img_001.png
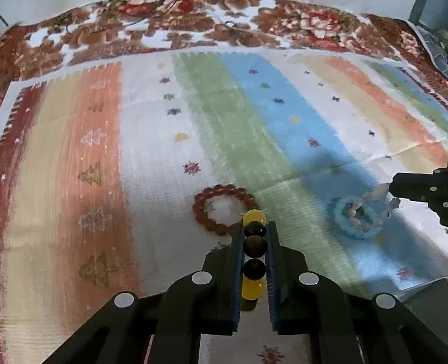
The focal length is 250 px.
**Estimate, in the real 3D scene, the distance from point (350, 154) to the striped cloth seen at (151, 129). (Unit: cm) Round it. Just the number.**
32

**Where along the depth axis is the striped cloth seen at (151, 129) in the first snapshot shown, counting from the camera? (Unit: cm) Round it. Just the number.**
36

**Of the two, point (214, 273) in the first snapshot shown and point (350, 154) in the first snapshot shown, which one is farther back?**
point (350, 154) in the first snapshot shown

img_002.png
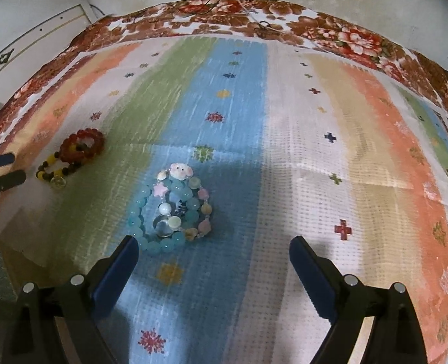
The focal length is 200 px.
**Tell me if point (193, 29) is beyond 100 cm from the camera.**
No.

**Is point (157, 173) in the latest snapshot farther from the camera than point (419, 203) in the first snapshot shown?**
No.

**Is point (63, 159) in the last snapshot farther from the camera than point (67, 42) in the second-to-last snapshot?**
No.

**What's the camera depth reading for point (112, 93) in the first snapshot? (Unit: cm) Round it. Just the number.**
41

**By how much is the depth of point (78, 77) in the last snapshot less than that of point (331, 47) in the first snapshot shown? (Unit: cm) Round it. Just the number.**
36

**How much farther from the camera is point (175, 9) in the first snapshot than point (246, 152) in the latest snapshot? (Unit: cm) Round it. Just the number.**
50

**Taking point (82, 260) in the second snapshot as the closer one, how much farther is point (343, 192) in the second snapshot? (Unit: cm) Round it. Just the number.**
4

